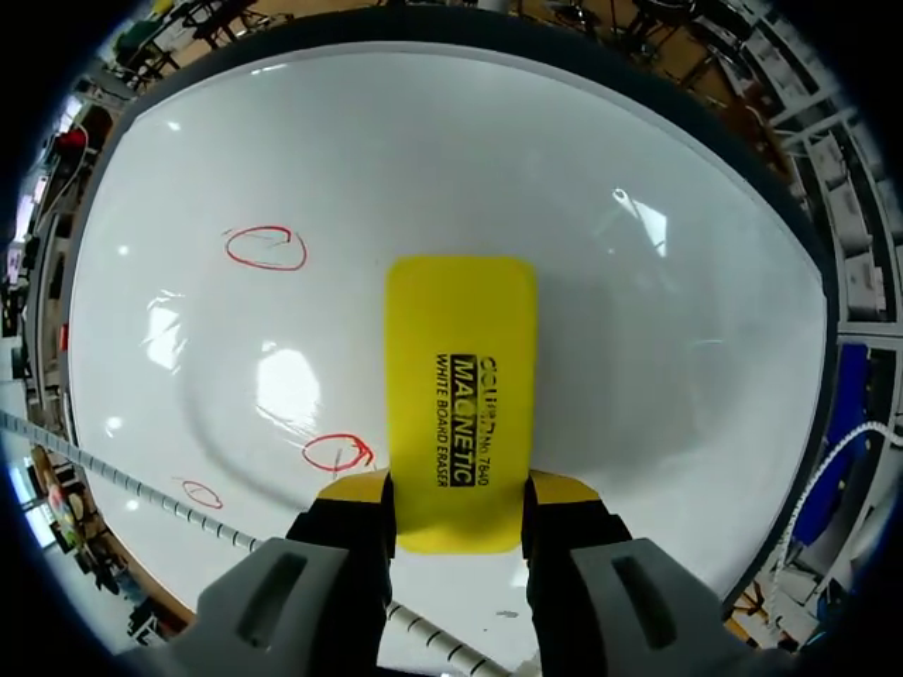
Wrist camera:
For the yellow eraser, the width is 4.3cm.
